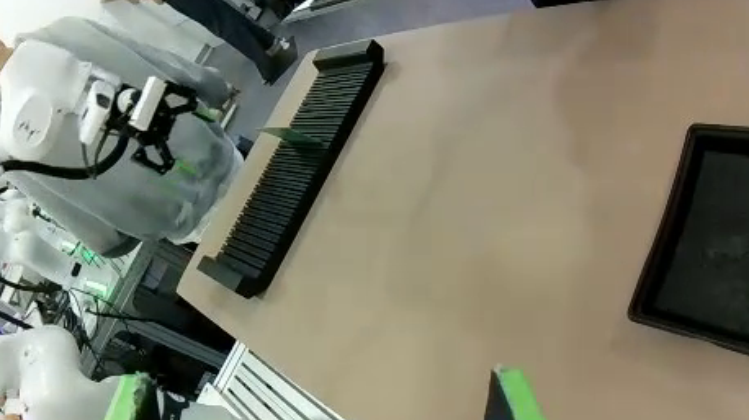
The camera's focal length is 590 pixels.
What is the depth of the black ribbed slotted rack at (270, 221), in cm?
100.1
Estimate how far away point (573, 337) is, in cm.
49.1
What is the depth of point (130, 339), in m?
2.282
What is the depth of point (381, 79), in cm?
97.2
